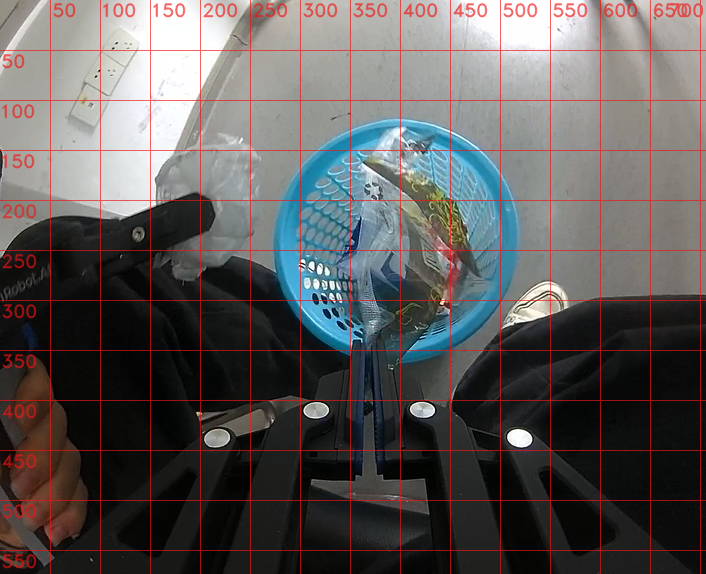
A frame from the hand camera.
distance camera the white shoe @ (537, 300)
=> 42.6 cm
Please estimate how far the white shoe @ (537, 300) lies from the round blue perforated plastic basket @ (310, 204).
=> 36.0 cm
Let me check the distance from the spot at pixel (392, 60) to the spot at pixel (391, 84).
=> 8.0 cm
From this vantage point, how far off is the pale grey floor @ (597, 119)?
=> 42.7 cm
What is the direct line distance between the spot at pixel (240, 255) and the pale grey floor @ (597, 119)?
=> 82.6 cm
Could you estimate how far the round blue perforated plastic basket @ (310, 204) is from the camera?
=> 37.6 cm
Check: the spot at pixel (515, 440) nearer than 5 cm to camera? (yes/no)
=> no
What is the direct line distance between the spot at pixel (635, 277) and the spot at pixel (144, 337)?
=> 67.8 cm
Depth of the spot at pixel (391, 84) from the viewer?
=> 58.2 cm
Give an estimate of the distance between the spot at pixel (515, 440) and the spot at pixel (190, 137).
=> 94.0 cm
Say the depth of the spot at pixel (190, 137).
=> 72.3 cm
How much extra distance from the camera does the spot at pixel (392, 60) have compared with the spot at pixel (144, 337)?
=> 42.5 cm
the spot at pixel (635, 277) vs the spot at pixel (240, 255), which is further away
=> the spot at pixel (240, 255)
